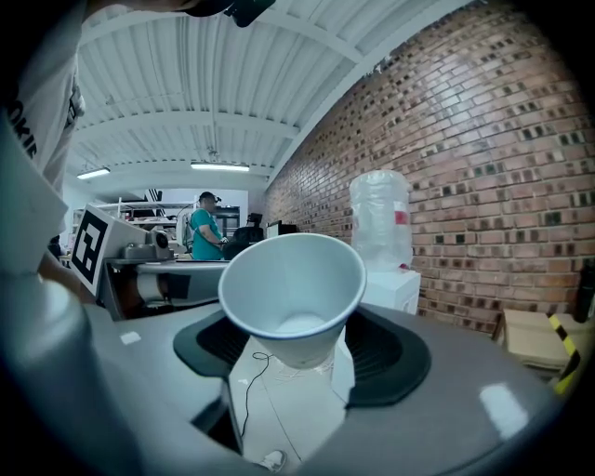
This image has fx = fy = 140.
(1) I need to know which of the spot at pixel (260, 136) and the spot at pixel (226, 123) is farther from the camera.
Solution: the spot at pixel (260, 136)
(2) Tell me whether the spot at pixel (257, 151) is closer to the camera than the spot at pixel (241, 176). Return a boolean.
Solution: true
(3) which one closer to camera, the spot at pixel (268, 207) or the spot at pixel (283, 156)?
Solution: the spot at pixel (283, 156)
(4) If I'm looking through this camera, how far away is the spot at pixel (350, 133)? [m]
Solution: approximately 1.0 metres
